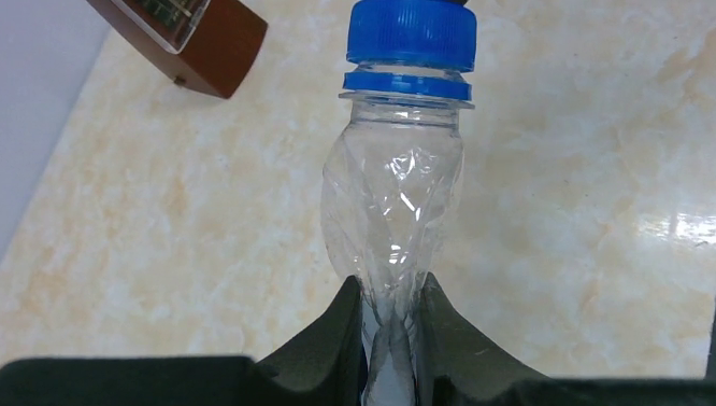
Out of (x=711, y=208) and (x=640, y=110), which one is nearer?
(x=711, y=208)

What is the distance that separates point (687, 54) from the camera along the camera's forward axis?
0.959 feet

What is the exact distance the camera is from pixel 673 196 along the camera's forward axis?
10.54 inches

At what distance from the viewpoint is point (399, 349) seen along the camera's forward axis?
113 millimetres

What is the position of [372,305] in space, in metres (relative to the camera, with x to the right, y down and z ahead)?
(0.004, 0.026, 0.116)

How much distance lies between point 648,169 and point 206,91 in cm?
41.3

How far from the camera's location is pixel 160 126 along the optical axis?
0.527 meters

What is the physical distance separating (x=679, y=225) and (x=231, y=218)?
1.146 feet

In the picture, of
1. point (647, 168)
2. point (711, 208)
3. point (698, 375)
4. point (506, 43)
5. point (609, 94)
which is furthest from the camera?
point (506, 43)

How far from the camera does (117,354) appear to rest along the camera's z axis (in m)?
0.439

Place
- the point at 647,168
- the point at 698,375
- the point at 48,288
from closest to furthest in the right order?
the point at 698,375
the point at 647,168
the point at 48,288

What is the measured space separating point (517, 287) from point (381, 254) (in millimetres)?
207

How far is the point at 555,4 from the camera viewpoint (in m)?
0.350

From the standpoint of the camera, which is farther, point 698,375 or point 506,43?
point 506,43

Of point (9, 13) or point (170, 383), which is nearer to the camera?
point (170, 383)

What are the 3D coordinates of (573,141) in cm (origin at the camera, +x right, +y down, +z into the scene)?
(14.7, -4.2, 30.8)

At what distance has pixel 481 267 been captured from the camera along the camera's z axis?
308 millimetres

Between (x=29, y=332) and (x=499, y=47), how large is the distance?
548mm

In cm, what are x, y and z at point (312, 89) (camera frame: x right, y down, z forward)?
(-4.1, -10.4, 43.8)

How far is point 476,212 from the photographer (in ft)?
1.057

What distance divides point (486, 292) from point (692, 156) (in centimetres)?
15.2

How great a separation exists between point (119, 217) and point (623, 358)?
1.583 ft

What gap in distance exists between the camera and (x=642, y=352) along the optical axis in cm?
24.7
